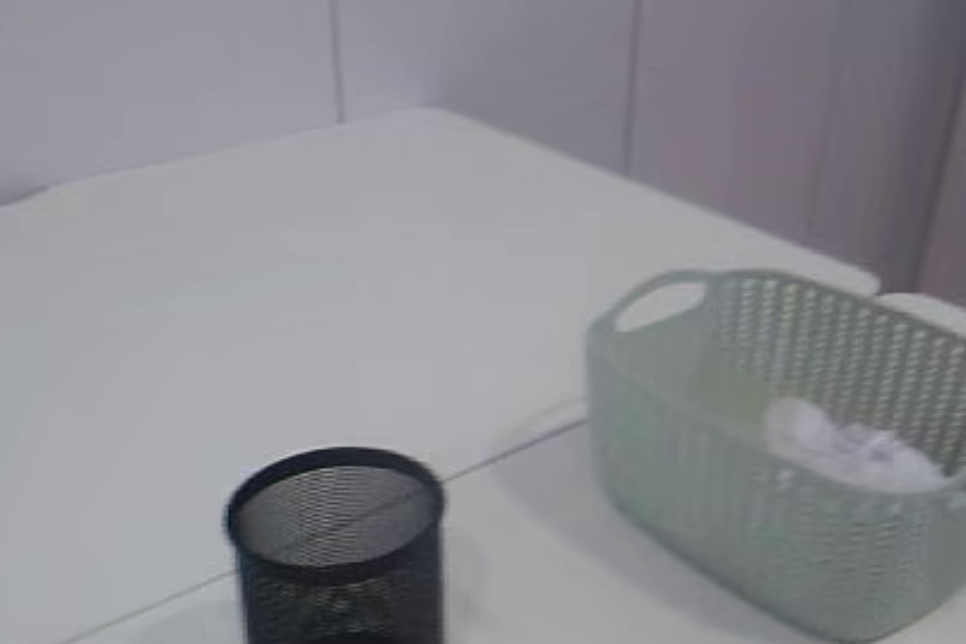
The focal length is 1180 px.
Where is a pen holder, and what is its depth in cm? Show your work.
Location: (330, 527)
Opposite edges: (243, 604), (440, 604)
Size in pixels = 440 − 243 = 197 px
Actual size ≈ 7.4 cm
Distance from the camera = focal length × actual size ÷ size in pixels = 1180 × 7.4 ÷ 197 = 44.3 cm
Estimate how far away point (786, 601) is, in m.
0.531
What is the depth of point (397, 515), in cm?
48.1
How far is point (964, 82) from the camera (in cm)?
182.3
